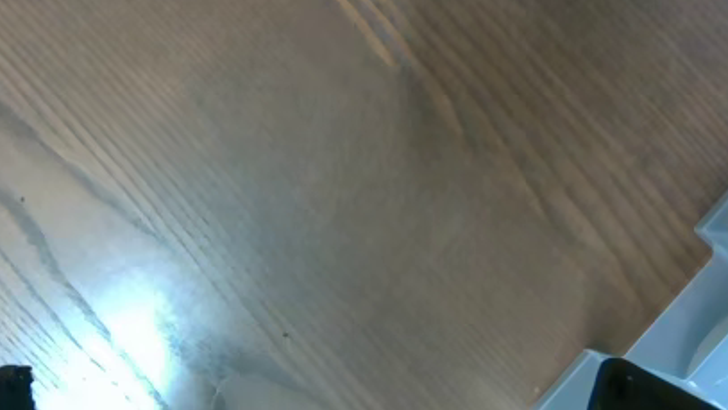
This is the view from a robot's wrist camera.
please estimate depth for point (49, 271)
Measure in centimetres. It's about 35.3 cm away.
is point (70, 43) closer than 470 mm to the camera Yes.
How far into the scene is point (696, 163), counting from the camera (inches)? About 15.7 in from the camera.
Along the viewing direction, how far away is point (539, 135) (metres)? I'd say 0.386 m.
